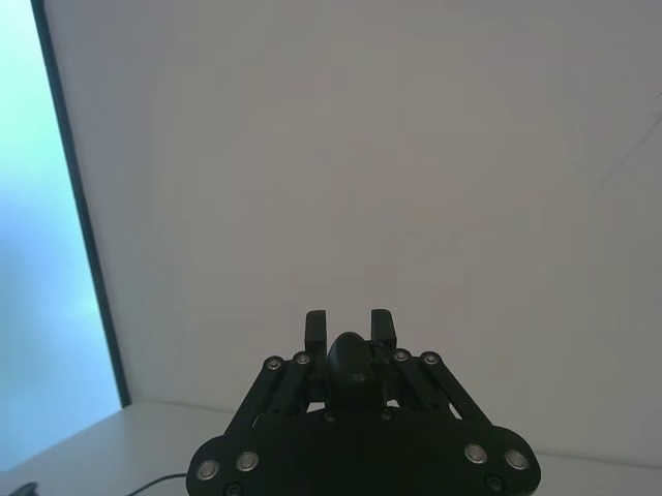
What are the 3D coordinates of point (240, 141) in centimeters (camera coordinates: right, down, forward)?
(-14.4, -16.7, 63.2)

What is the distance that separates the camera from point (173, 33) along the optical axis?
62.1 cm

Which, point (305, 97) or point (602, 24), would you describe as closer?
point (602, 24)

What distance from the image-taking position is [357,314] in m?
0.64

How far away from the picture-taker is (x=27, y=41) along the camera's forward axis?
27.39 inches

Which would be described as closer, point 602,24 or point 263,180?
point 602,24

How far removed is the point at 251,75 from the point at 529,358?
22.33 inches

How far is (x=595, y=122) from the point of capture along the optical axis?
467 millimetres

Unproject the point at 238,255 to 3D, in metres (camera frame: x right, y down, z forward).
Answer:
(-0.161, 0.013, 0.694)

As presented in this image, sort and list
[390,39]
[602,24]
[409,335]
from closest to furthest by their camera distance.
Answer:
[602,24], [390,39], [409,335]

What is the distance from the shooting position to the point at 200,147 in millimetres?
660

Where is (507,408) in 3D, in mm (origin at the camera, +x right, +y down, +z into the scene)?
(257, 237, 595)

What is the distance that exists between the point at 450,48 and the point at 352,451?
0.51 meters

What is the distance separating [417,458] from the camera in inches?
3.93

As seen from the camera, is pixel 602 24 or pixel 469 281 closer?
pixel 602 24

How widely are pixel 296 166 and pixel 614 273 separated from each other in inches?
17.67

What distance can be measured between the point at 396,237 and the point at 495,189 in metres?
0.15

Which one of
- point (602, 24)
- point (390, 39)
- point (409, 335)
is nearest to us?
point (602, 24)

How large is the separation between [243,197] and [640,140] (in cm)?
53.6

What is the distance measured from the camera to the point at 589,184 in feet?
1.60

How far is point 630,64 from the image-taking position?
0.44 m

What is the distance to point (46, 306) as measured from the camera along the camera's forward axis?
0.86 metres

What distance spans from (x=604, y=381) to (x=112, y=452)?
2.568 feet
